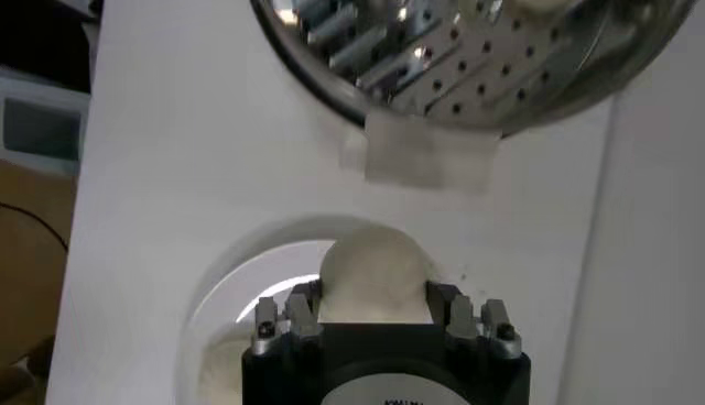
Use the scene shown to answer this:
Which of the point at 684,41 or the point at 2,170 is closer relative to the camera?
the point at 684,41

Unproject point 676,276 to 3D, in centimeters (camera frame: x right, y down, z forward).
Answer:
(38.5, 8.7, 43.0)

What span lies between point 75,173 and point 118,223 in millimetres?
671

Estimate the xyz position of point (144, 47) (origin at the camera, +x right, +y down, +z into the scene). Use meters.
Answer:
(-0.230, -0.169, 0.388)

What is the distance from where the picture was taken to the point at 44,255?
1.098 metres

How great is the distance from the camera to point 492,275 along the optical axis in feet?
1.431

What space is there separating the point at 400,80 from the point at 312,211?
19.4 cm

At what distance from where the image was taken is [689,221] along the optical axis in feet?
1.461

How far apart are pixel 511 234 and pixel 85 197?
19.19 inches

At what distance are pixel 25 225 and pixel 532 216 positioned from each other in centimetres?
138.4

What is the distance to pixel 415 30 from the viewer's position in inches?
10.44

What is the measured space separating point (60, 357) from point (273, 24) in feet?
1.388

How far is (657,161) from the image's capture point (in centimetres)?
44.8

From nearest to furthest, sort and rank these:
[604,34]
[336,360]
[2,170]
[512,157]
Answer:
[336,360], [604,34], [512,157], [2,170]

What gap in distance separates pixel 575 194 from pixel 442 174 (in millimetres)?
303

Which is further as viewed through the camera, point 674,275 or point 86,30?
point 86,30

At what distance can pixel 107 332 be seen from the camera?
0.397 meters

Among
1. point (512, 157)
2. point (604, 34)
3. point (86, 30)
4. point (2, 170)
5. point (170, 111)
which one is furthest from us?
point (2, 170)

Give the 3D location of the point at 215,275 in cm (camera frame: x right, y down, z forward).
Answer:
(-15.9, 8.1, 40.5)

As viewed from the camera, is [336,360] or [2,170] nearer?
[336,360]

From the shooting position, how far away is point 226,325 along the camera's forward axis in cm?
39.6

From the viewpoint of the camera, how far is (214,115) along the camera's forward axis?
397 millimetres

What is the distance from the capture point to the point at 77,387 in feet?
1.300
